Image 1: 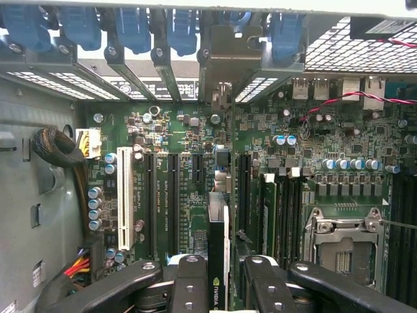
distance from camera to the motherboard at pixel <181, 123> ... 22.3 cm
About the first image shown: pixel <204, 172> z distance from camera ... 22.5 cm
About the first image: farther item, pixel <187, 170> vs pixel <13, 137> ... Pixel <187, 170>
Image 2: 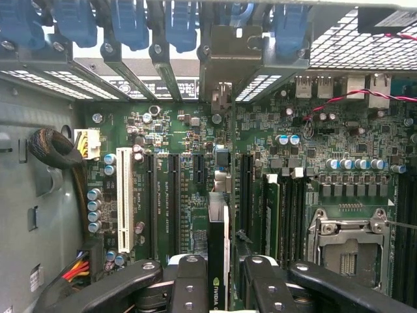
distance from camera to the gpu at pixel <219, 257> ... 12.0 cm
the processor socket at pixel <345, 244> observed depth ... 22.8 cm
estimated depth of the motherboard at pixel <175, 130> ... 21.8 cm
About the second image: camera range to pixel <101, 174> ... 21.6 cm
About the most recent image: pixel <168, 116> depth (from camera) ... 21.7 cm
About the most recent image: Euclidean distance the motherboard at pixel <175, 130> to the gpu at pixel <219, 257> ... 12.5 cm
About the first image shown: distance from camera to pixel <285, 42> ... 10.3 cm
